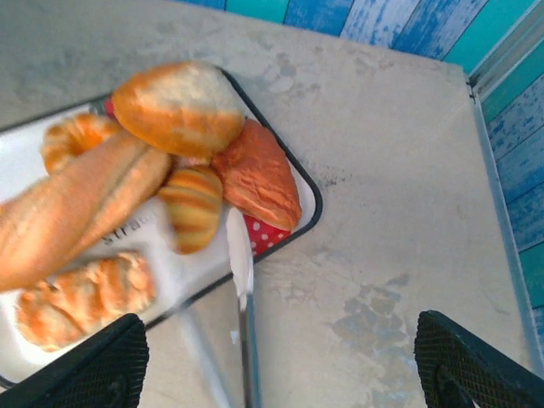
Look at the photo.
- front-most of the spot at x=405, y=16, the blurred pale strip located at x=240, y=256: blurred pale strip located at x=240, y=256
- camera range to the spot at x=107, y=72 (m): 0.467
- further back: the spot at x=15, y=399 or the spot at x=290, y=65: spot at x=290, y=65
- measured depth of the spot at x=316, y=164 (m): 0.470
- closer: the spot at x=370, y=114 or the spot at x=274, y=190: spot at x=274, y=190
